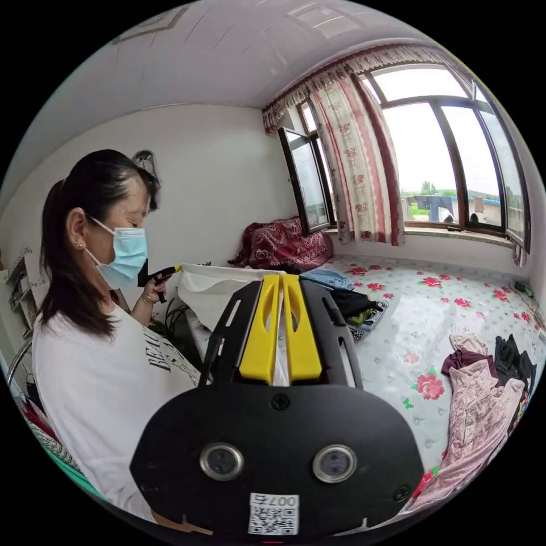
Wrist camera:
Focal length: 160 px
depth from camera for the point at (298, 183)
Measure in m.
~1.61 m

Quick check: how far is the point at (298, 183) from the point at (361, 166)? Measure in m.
~0.72 m

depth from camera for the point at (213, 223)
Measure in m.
~1.65 m

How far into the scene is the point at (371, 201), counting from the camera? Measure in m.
~1.39 m

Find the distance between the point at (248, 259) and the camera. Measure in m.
~1.81 m

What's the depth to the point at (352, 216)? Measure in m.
~1.59 m

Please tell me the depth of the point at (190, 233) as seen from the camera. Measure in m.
~1.53 m

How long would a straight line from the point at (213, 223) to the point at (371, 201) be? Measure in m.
~1.73 m

